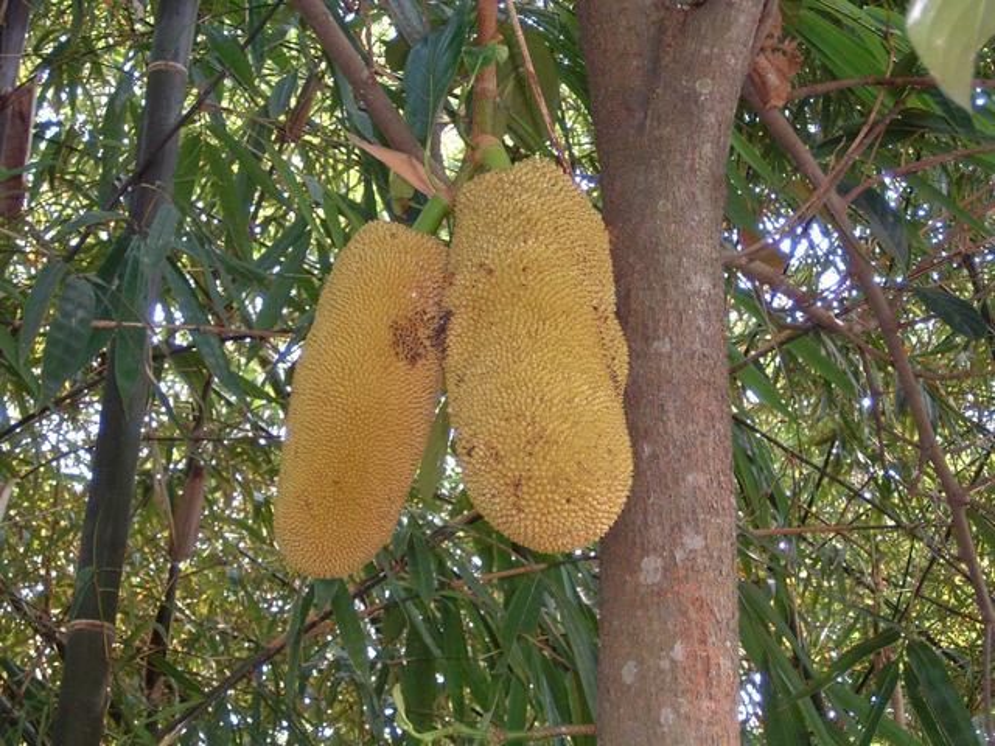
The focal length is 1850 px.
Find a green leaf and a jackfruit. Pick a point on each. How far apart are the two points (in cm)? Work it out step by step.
Green leaf: pixel (432, 72), depth ≈ 214.7 cm
Jackfruit: pixel (361, 400), depth ≈ 198.0 cm
Offset across the image ≈ 38.5 cm
Depth offset = 214.7 - 198.0 = 16.7 cm
Total distance = sqrt(offset across the image^2 + depth offset^2) = sqrt(38.5^2 + 16.7^2) = 42.0 cm
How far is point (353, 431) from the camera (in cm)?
197.7
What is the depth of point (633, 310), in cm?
186.8
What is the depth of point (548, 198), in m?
1.956
